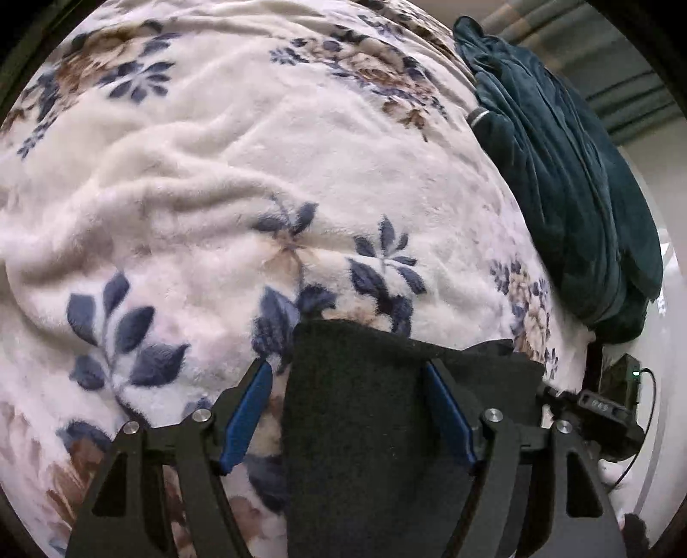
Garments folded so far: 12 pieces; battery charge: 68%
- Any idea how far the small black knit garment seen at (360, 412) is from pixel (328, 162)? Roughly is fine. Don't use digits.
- fifteen centimetres
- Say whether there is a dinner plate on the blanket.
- No, there is no dinner plate on the blanket.
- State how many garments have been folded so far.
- 12 pieces
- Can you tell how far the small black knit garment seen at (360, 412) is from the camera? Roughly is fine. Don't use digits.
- eleven centimetres
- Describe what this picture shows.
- A gripper with blue-lined jaws is over a dark piece of cloth on a cream blanket with a leaf and flower pattern, with a dark teal bundle of fabric and another black device off to the right.
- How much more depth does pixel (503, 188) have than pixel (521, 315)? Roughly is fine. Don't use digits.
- four centimetres
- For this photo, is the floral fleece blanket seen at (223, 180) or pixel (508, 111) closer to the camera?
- the floral fleece blanket seen at (223, 180)
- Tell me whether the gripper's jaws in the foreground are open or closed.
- The gripper's jaws are open.
